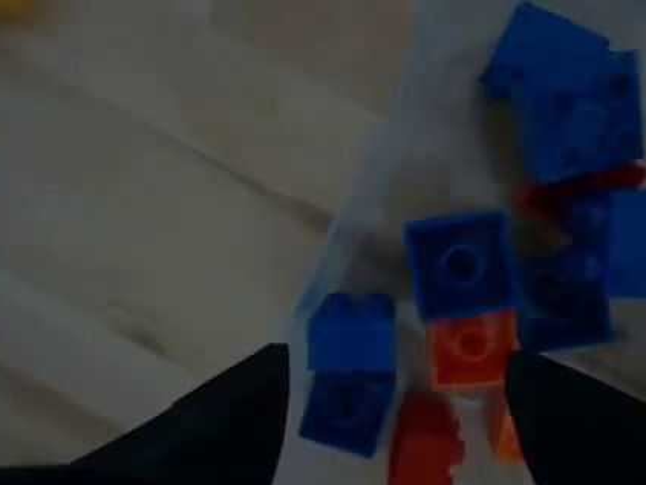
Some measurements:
Q: Suppose the wrist-camera picture is spun 180 degrees. Of the small blue block at pixel (x=460, y=245) or the red block at pixel (x=429, y=445), which ends up closer to the image's top?
A: The red block.
Q: With a gradient filter shading the lower part of the frame, which of the red block at pixel (x=429, y=445) or the larger blue block at pixel (x=349, y=326) receives heavier shading?
A: The red block.
Q: If a loop walks image rows from top to bottom, which of the small blue block at pixel (x=460, y=245) or the larger blue block at pixel (x=349, y=326) does it hit last?
A: The larger blue block.
Q: Starting from the middle of the photo, should the arm slide left or right to avoid the small blue block at pixel (x=460, y=245)?
A: Left.
